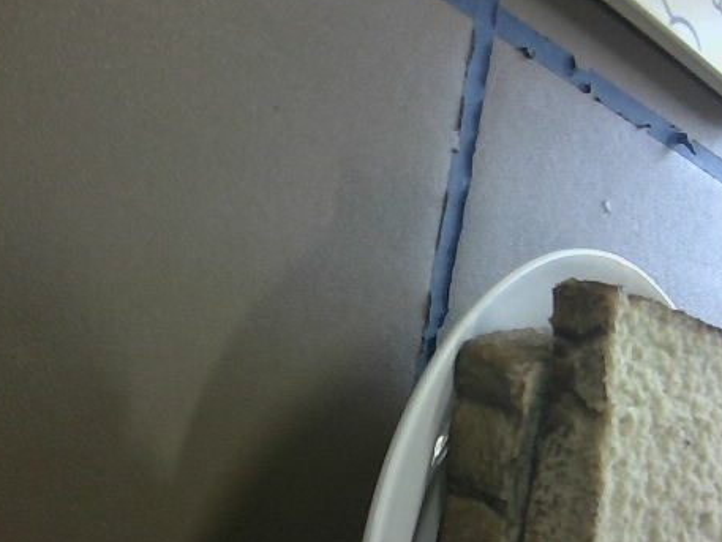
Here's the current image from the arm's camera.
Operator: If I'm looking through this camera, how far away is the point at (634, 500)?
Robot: Roughly 16.6 cm
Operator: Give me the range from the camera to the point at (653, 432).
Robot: Roughly 17.3 cm
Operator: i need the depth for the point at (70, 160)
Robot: Roughly 15.1 cm
